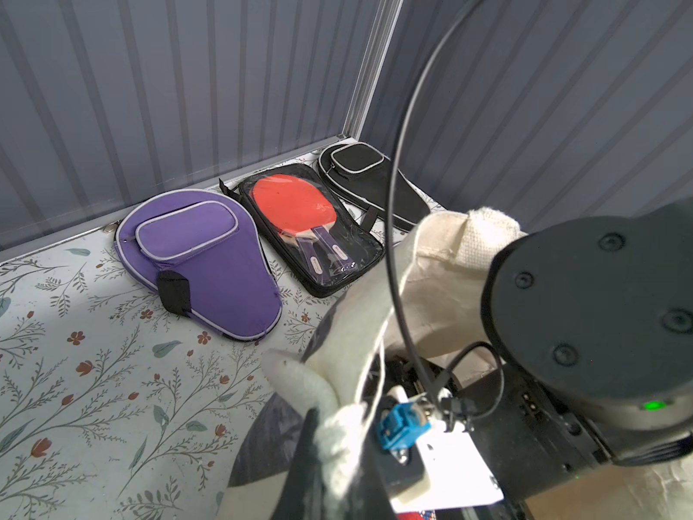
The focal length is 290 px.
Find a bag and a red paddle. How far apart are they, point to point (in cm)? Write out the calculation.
Bag: pixel (188, 244), depth ≈ 44.1 cm
Red paddle: pixel (292, 203), depth ≈ 54.2 cm
Difference in the image plane ≈ 16.3 cm
Depth difference = 54.2 − 44.1 = 10.1 cm
Straight-line distance = √(difference in the image plane² + depth difference²) = √(16.3² + 10.1²) = 19.2 cm
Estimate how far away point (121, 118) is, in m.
0.406
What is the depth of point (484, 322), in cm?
11.8
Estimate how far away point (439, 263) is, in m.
0.175
